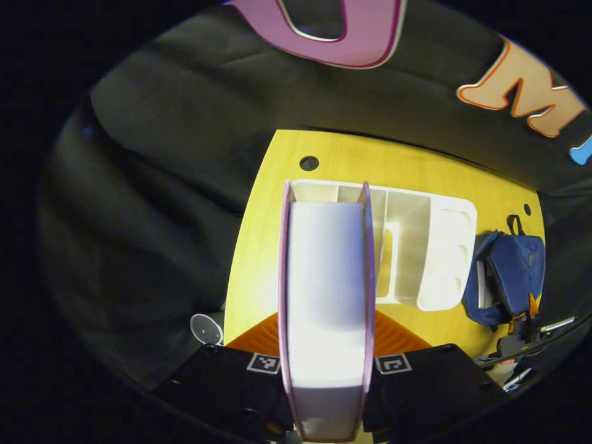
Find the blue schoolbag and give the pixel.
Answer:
(511, 277)

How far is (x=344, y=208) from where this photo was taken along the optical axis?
98mm

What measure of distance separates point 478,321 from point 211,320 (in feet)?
3.923

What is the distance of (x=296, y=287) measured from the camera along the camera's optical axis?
0.277 feet

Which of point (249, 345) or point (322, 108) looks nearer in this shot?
point (249, 345)

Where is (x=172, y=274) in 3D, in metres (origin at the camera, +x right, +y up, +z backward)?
(-0.525, -0.237, -0.683)

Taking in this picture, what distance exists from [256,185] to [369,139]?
1.290 feet

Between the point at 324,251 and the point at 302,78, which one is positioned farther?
the point at 302,78

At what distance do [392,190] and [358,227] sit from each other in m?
0.257

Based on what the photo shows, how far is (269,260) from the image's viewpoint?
0.501m

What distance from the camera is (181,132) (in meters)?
0.391

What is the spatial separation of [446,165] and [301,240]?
648mm

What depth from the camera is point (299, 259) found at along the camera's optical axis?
0.089 m

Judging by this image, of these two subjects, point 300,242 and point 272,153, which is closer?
point 300,242

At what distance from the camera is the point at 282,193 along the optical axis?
0.553m

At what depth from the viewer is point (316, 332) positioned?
0.074 meters

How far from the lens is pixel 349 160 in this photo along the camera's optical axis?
548mm

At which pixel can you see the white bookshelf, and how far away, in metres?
[422,246], 0.308 metres

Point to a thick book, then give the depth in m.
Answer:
(327, 290), 0.082 m

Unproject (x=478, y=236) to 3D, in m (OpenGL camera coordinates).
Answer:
(0.502, -0.044, -0.373)
